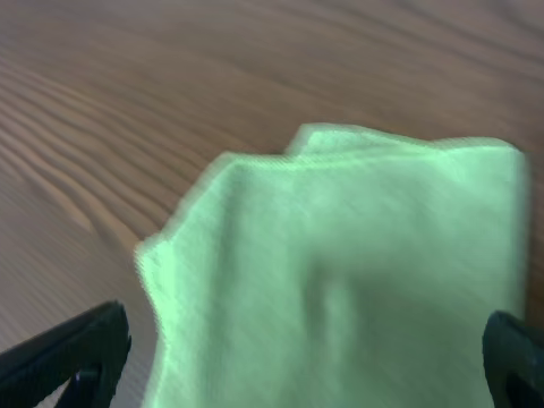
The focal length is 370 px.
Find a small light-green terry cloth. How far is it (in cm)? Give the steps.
Position in the image: (331, 265)
Edges: (138, 266), (524, 266)
Span in pixels = 524 - 138 = 386 px
Actual span: about 19.9 cm
Distance = focal length * actual span / span in pixels = 370 * 19.9 / 386 = 19.1 cm
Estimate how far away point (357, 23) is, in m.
0.239
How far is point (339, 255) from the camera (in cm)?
18.5
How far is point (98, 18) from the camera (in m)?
0.308
